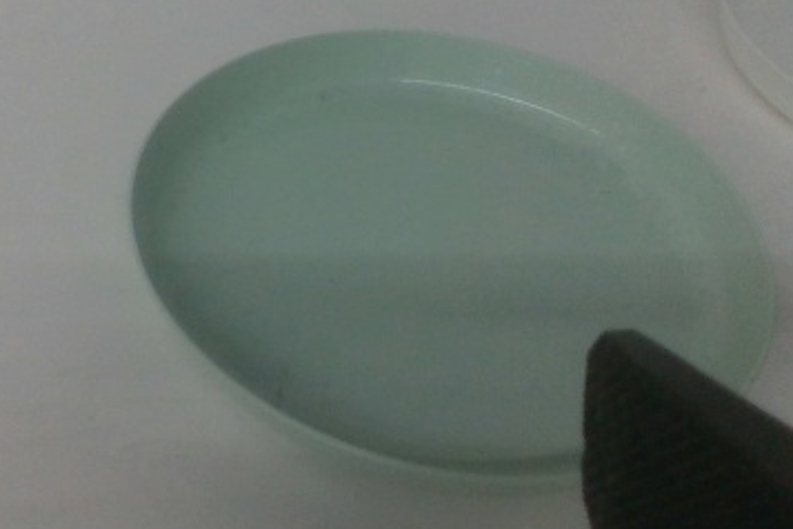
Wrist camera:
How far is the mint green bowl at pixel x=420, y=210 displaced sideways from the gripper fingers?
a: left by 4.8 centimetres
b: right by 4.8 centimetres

b

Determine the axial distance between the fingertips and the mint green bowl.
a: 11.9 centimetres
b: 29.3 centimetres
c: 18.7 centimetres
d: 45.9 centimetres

c

